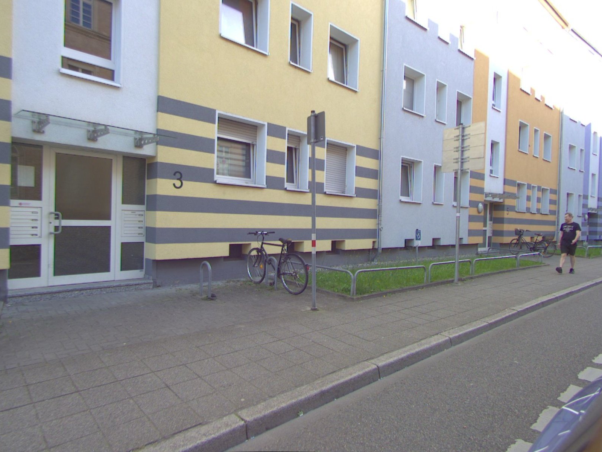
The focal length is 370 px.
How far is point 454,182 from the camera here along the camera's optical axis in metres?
13.9

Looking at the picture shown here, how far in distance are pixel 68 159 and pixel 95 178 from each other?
683 mm

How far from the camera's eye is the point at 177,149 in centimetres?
657

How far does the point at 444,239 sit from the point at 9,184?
498 inches

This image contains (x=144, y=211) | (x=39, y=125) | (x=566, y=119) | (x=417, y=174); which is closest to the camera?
(x=39, y=125)

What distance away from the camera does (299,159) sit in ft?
30.2

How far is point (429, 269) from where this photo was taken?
1004 cm

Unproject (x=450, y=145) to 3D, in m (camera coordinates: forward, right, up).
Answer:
(9.08, 3.51, 1.84)

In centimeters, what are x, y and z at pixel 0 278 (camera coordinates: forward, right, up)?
(490, -416, -70)

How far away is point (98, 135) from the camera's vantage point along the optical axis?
557cm

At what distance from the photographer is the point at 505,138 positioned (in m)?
17.0

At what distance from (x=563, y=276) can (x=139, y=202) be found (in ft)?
35.7

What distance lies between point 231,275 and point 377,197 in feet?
17.4

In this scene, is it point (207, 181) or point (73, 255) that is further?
point (207, 181)

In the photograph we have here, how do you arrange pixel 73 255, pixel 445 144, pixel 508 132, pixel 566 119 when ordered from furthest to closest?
pixel 566 119, pixel 508 132, pixel 445 144, pixel 73 255

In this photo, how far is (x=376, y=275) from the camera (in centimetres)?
797

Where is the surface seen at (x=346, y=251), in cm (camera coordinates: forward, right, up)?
(1035, 122, -66)

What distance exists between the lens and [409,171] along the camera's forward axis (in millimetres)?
12946

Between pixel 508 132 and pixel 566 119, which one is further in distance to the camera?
pixel 566 119

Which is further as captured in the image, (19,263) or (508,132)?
(508,132)

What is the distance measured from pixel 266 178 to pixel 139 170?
2.62 meters

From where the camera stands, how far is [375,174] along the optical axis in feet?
36.1

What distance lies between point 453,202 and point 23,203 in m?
13.1
